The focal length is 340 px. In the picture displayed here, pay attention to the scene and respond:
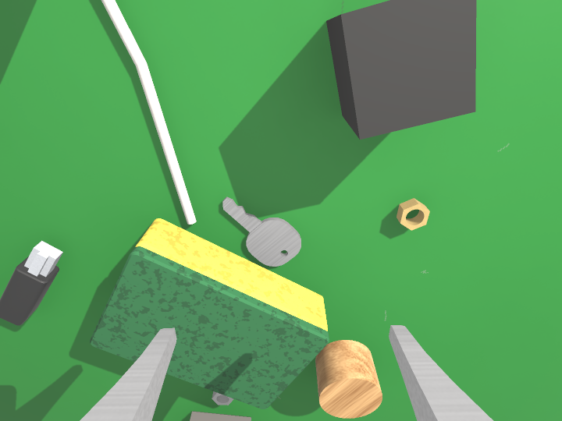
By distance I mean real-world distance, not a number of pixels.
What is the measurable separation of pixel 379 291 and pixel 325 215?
0.06 meters

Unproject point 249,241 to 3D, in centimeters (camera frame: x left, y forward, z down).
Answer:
(1.6, 17.5, 1.6)

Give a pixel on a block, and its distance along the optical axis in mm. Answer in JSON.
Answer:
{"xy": [404, 63], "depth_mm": 102}

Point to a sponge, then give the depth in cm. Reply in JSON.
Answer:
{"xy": [213, 316], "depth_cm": 15.9}

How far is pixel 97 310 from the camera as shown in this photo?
20.2 centimetres

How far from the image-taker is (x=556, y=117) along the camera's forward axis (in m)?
0.15

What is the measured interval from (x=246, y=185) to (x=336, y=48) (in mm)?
74

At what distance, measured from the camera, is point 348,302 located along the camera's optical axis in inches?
7.76

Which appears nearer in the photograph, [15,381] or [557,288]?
[557,288]

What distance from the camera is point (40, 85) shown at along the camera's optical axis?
144 millimetres

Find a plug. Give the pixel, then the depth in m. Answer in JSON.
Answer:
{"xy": [30, 284], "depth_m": 0.175}

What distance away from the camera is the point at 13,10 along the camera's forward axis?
0.430 feet

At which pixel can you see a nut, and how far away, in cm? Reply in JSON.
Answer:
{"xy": [415, 220], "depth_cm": 16.8}

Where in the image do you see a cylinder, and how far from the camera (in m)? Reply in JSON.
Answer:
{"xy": [347, 380], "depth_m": 0.188}

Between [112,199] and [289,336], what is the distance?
111 millimetres

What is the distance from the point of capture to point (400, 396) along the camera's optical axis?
23.6 centimetres

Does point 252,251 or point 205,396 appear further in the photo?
point 205,396

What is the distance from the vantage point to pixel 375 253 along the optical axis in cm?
18.1

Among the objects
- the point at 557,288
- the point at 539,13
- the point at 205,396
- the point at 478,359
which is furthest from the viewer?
the point at 205,396

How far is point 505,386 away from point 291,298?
0.573ft

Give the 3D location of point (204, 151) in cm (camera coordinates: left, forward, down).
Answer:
(3.5, 15.6, -2.7)

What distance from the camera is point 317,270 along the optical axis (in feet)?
0.61

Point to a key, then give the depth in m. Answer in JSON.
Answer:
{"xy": [266, 235], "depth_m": 0.173}
